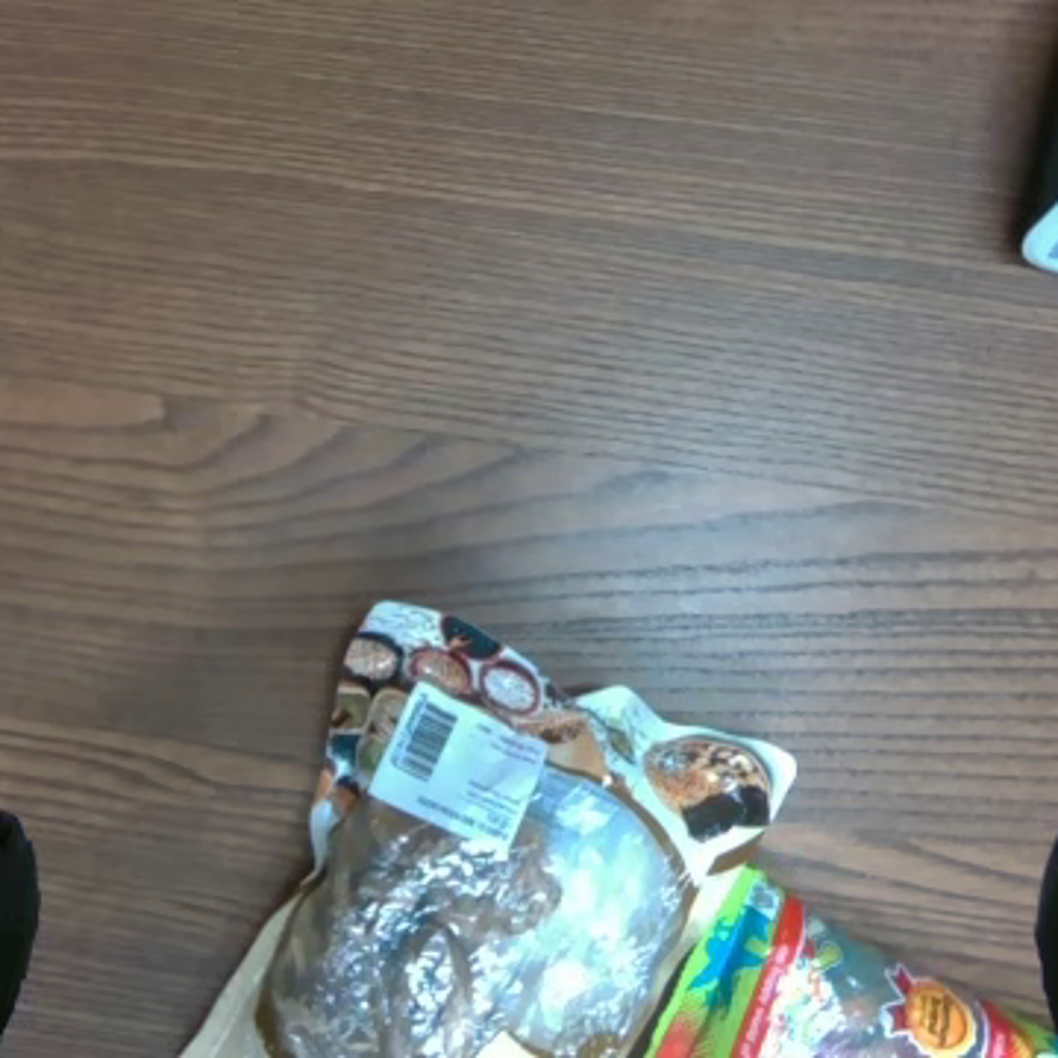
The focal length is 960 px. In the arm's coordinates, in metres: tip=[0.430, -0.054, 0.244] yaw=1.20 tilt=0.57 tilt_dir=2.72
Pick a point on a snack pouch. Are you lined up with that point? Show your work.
Snack pouch: at (542, 821)
Going straight down, the gripper lands at: (501, 708)
Error right in the image ≈ 0.013 m
Error up in the image ≈ -0.034 m
Image right, in the arm's axes = (cos(yaw), sin(yaw)) = (cos(1.20), sin(1.20)) = (0.362, 0.932)
Image up, in the arm's axes = (-sin(yaw), cos(yaw)) = (-0.932, 0.362)
Move = error right × image right + error up × image up = 0.013 × (0.362, 0.932) + (-0.034) × (-0.932, 0.362) = (0.036, 0.000) m
Goal = tip + move = (0.430, -0.054) + (0.036, 0.000) = (0.466, -0.054) m
Length of the move = √(0.036² + 0.000²) = 0.036 m
Lined up (within 0.02 m)? 0.036 ≥ 0.02, so no
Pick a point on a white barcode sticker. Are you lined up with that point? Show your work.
White barcode sticker: at (456, 774)
Going straight down, the gripper lands at: (501, 708)
Error right in the image ≈ -0.014 m
Error up in the image ≈ -0.020 m
Image right, in the arm's axes = (cos(yaw), sin(yaw)) = (cos(1.20), sin(1.20)) = (0.362, 0.932)
Image up, in the arm's axes = (-sin(yaw), cos(yaw)) = (-0.932, 0.362)
Move = error right × image right + error up × image up = -0.014 × (0.362, 0.932) + (-0.020) × (-0.932, 0.362) = (0.014, -0.020) m
Goal = tip + move = (0.430, -0.054) + (0.014, -0.020) = (0.444, -0.074) m
Length of the move = √(0.014² + (-0.020)²) = 0.024 m
Lined up (within 0.02 m)? 0.024 ≥ 0.02, so no
